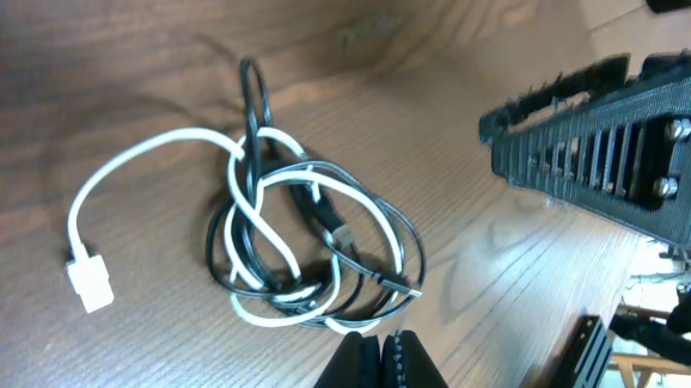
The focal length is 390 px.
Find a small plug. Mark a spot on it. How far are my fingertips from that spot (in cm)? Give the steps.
Where the fingertips would meet: at (377, 352), depth ≈ 9.5 cm
Small plug: at (87, 272), depth ≈ 19.3 cm
Ahead = object depth - fingertip depth = 19.3 - 9.5 = 9.8 cm
Right of the fingertips ≈ -14.7 cm
Down from the fingertips ≈ -0.5 cm
Total distance = sqrt(ahead^2 + right^2 + down^2) = sqrt(9.8^2 + (-14.7)^2 + (-0.5)^2) = 17.7 cm
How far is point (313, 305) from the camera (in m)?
0.272
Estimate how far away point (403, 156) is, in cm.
34.8
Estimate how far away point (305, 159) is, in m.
0.275
